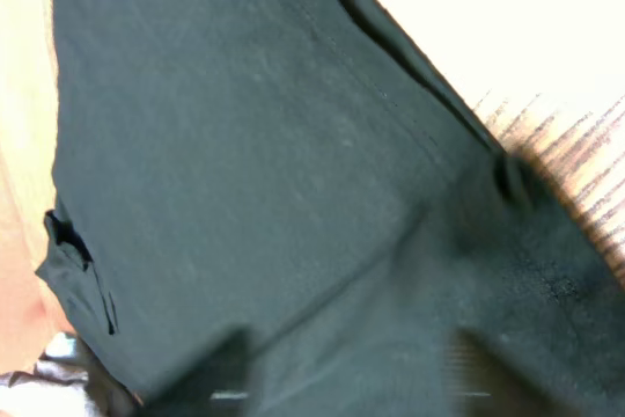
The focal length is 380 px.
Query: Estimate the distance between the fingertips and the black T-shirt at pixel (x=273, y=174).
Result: 0.108 m
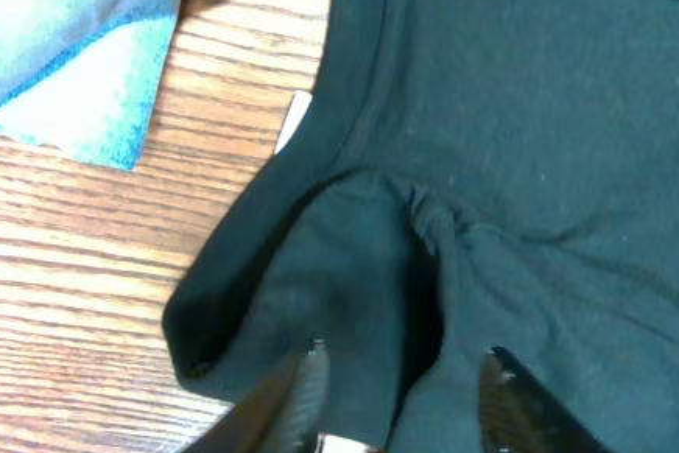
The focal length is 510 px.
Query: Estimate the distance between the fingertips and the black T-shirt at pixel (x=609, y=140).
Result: 0.154 m
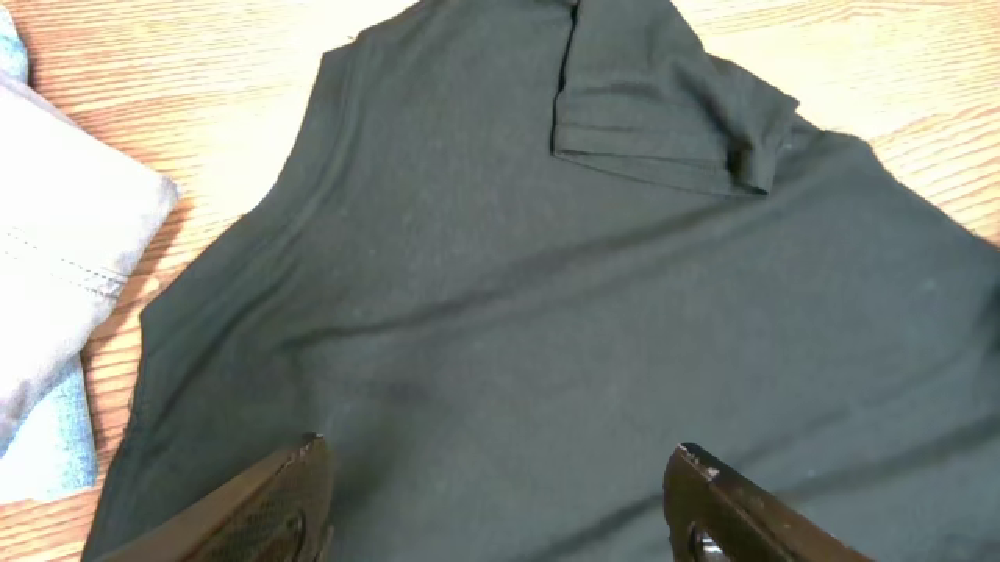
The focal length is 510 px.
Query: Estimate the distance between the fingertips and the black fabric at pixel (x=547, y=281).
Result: 0.219 m
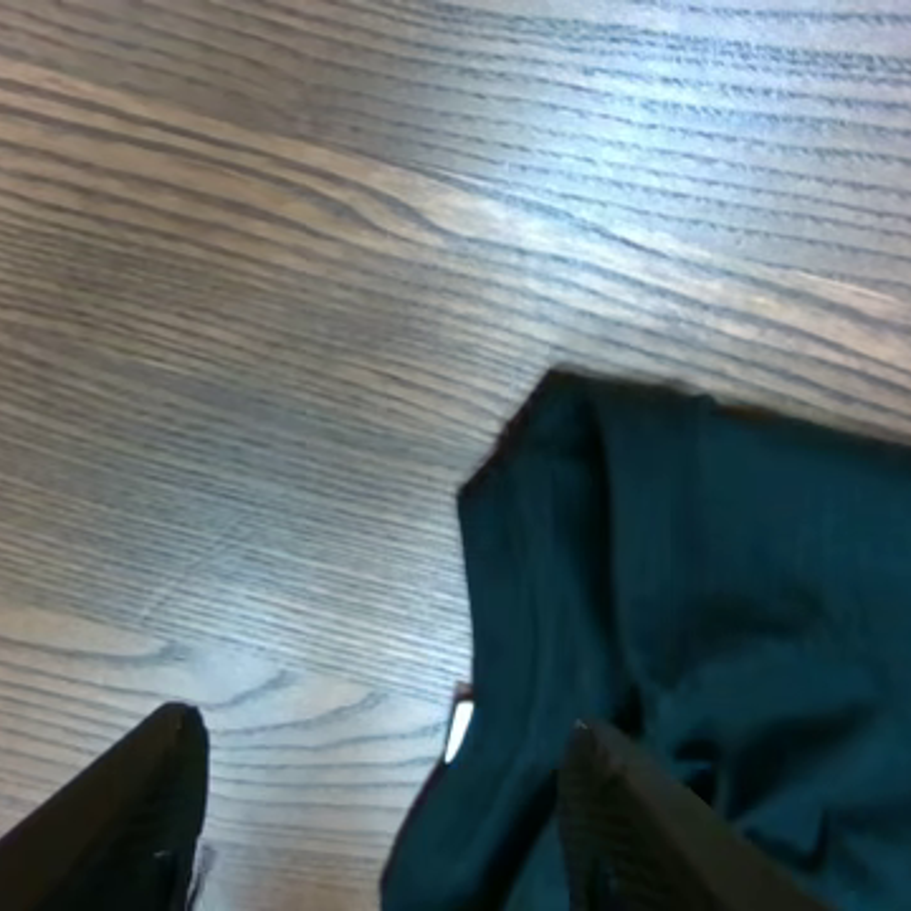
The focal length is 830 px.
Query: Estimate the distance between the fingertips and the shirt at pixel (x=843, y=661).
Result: 0.225 m
